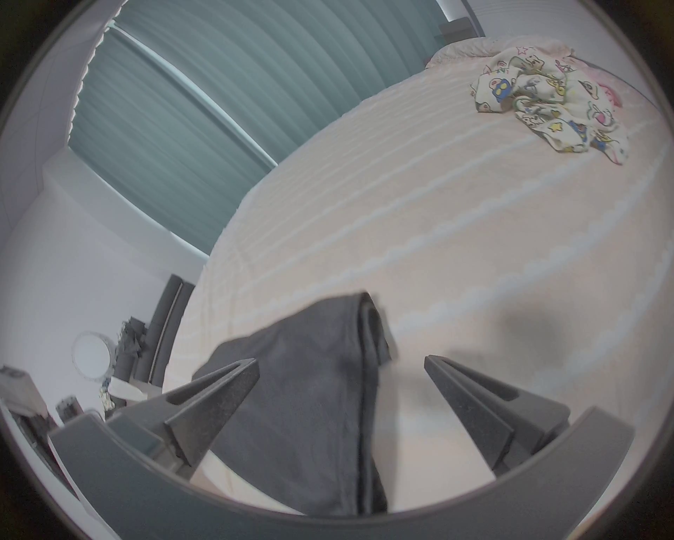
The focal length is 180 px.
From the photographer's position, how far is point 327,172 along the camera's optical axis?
440mm

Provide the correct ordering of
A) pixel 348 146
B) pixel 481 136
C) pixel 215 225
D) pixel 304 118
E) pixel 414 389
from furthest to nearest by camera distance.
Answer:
pixel 215 225 → pixel 304 118 → pixel 348 146 → pixel 481 136 → pixel 414 389

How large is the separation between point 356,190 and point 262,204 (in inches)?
21.43

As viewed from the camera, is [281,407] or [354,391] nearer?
[354,391]

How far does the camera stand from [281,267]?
32.5 cm

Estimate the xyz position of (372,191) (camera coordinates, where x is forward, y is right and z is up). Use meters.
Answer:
(0.274, 0.058, 0.125)

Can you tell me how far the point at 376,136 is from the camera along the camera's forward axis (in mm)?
396

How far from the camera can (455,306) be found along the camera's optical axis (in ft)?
0.424

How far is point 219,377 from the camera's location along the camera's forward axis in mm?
65

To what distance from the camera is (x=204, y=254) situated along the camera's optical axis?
2094mm

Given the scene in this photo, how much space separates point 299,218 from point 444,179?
0.941ft

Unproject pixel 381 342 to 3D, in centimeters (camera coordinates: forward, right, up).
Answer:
(13.9, 3.6, -5.8)

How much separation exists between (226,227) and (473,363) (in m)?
1.248

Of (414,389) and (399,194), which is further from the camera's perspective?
(399,194)

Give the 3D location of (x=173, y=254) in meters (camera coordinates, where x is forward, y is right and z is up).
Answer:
(1.739, -1.966, 0.189)

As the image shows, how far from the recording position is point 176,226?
1.720 metres

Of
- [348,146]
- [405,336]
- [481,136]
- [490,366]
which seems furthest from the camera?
[348,146]

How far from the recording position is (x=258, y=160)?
4.392 ft

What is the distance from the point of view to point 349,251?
0.777 ft

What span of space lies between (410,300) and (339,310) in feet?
0.214

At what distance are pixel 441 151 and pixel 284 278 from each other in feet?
1.063

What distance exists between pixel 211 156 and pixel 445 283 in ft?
6.223

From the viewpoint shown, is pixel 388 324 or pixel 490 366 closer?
pixel 490 366
